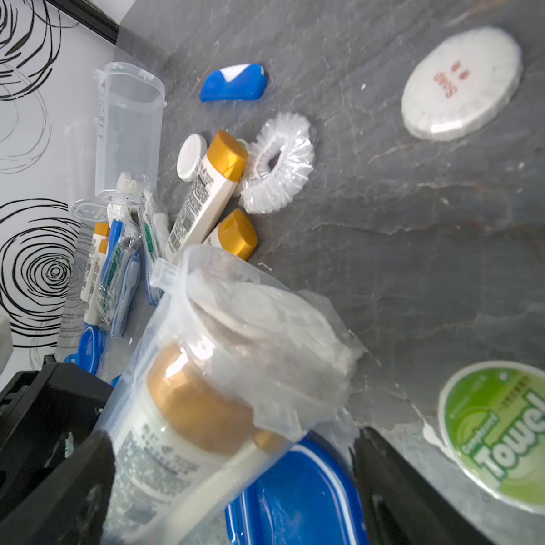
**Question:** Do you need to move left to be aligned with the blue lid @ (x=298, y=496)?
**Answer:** No

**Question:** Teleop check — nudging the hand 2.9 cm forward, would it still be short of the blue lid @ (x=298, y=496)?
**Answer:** Yes

